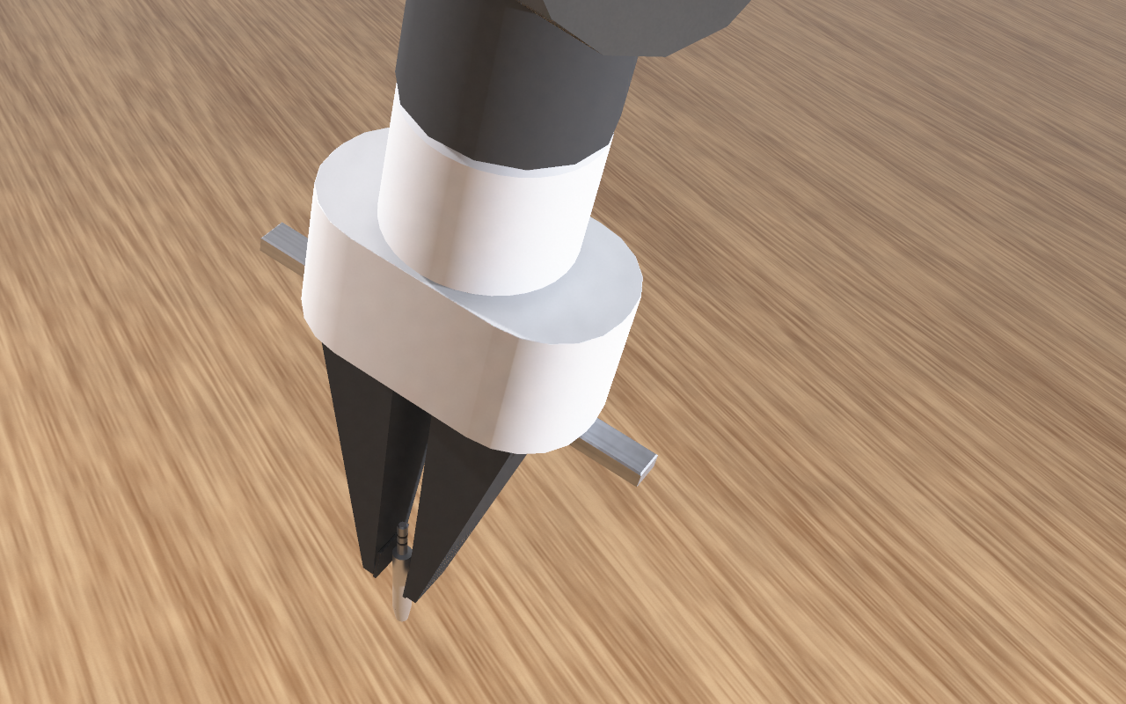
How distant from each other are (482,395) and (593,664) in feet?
1.446

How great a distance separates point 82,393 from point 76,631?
22.8cm

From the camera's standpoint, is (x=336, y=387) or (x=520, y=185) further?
(x=336, y=387)

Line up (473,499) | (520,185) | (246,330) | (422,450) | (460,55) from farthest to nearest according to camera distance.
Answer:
(246,330) → (422,450) → (473,499) → (520,185) → (460,55)

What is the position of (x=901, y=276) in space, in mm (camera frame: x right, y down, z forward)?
(316, -70, 1448)

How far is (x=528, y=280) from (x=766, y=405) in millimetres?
770

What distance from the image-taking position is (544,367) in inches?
15.41

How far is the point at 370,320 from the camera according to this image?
0.411m

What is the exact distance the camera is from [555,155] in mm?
358

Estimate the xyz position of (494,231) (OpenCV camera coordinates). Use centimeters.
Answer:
(-1.6, -2.9, 37.2)

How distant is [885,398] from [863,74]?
1034mm

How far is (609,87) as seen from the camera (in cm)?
35.2

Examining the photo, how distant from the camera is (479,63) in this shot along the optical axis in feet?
1.110

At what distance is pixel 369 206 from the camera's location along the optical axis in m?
0.406

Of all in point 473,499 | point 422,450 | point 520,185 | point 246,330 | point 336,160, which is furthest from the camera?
point 246,330

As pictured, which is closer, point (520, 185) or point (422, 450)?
point (520, 185)

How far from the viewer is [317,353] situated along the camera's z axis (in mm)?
1053

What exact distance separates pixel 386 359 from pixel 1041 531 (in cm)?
75.6

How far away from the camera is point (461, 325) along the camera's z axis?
392 mm

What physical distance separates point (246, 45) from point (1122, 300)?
927 mm

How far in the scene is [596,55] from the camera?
339 mm

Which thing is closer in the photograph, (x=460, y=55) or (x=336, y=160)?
(x=460, y=55)

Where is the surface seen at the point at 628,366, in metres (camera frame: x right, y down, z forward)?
(0.048, 0.011, 1.145)
